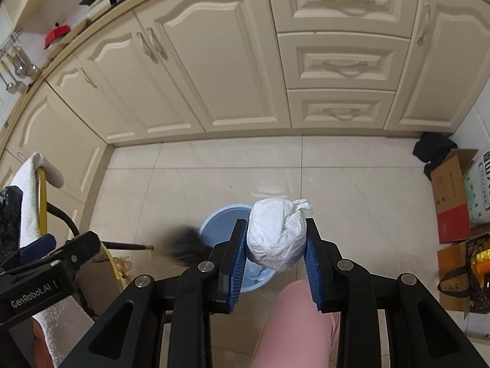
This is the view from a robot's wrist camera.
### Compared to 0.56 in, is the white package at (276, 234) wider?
Yes

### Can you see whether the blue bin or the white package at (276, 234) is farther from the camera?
The blue bin

